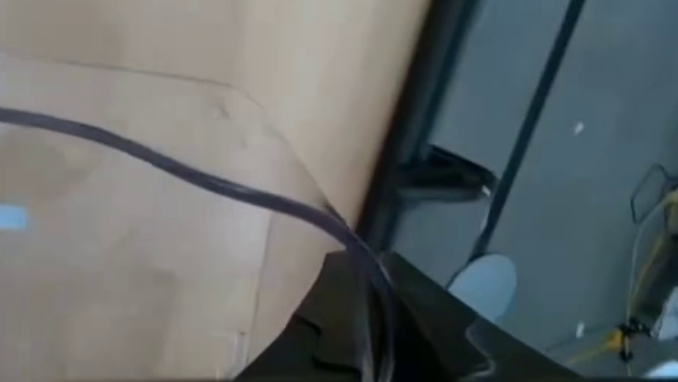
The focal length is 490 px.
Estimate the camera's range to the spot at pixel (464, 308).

79mm.

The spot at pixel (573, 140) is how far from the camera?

1857mm.

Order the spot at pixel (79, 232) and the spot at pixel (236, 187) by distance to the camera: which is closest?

The spot at pixel (79, 232).

